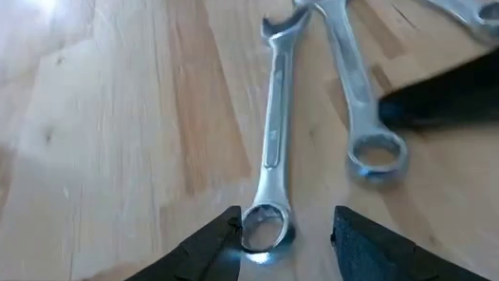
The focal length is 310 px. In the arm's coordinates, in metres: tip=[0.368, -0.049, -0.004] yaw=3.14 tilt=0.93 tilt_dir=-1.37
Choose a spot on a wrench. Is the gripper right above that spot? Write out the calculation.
Wrench: pixel (274, 157)
Spot straight below the gripper: (295, 226)
Error right in the picture ≈ -0.006 m
Error up in the picture ≈ 0.031 m
Picture right, in the arm's axes = (cos(yaw), sin(yaw)) = (cos(3.14), sin(3.14)) = (-1.000, 0.002)
Picture up, in the arm's axes = (-sin(yaw), cos(yaw)) = (-0.002, -1.000)
Move = error right × picture right + error up × picture up = -0.006 × (-1.000, 0.002) + 0.031 × (-0.002, -1.000) = (0.006, -0.031) m
Goal = tip + move = (0.368, -0.049) + (0.006, -0.031) = (0.374, -0.080) m
Distance to move = √(0.006² + (-0.031)²) = 0.032 m
Lined up (within 0.02 m)? 0.032 ≥ 0.02, so no
